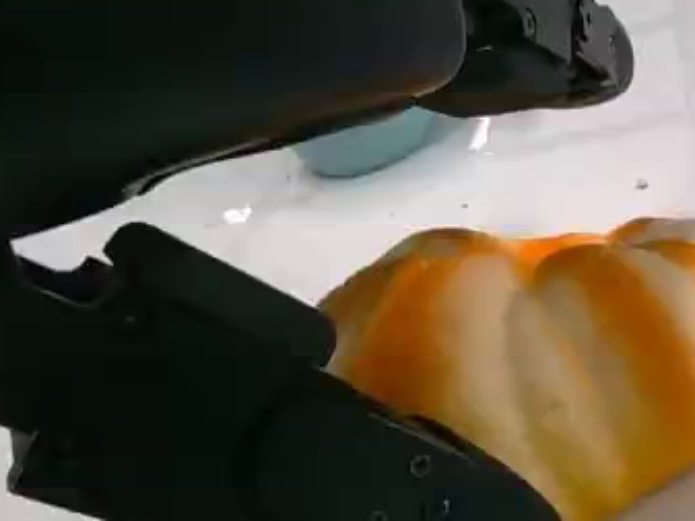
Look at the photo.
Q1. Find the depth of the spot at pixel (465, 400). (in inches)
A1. 5.4 inches

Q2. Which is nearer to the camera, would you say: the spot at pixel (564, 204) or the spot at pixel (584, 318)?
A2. the spot at pixel (584, 318)

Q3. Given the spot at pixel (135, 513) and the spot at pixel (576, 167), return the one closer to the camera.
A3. the spot at pixel (135, 513)

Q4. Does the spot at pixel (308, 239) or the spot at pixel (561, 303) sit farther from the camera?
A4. the spot at pixel (308, 239)

